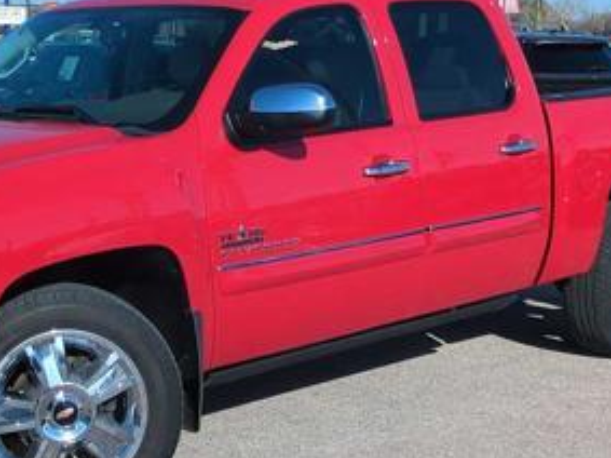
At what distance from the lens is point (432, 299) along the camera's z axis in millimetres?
5651

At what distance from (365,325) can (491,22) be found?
1.72 m

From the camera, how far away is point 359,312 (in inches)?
207

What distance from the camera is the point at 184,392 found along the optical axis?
4.78 metres

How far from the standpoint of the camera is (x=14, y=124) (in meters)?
4.77

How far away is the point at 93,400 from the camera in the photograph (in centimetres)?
429

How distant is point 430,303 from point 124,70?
5.81 feet

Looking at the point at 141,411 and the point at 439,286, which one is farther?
the point at 439,286

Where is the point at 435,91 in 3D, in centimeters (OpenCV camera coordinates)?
(59, -63, 563)

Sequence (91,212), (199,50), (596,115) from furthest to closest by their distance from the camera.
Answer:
(596,115) → (199,50) → (91,212)

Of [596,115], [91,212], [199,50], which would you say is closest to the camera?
[91,212]

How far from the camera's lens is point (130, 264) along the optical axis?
4529mm

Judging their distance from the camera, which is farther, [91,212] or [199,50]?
[199,50]

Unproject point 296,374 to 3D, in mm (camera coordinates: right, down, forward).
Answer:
(-48, 756, 6360)

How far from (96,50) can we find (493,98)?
6.29ft

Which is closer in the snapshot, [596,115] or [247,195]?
[247,195]

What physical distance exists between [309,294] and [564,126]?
1899mm

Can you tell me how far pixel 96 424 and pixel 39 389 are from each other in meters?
0.26

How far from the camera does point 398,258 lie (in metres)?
5.33

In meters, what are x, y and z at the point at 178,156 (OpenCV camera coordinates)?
(-0.47, -0.27, 4.49)

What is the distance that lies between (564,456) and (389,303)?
3.18 ft

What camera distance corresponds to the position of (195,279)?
14.9 ft

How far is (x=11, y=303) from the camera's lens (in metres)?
4.07
